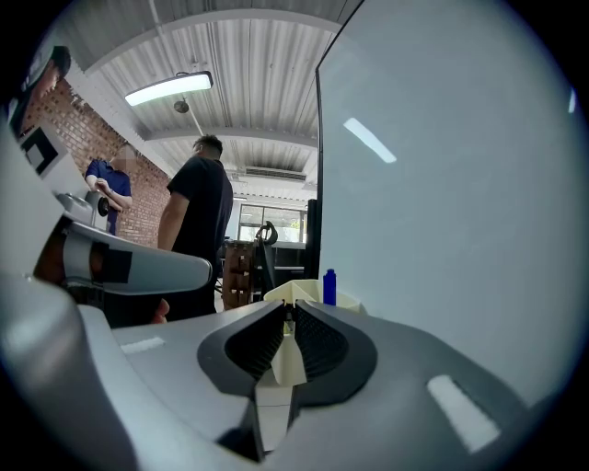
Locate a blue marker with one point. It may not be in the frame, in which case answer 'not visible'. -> (329, 287)
